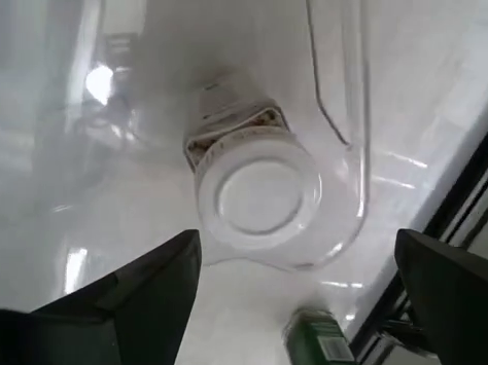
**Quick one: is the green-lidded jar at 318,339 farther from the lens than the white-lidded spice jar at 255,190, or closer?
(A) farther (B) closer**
(A) farther

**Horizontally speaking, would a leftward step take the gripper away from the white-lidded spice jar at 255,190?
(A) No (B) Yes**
(A) No

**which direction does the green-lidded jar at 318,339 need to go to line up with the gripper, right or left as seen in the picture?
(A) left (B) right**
(A) left

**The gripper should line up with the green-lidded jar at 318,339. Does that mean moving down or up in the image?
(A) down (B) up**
(A) down

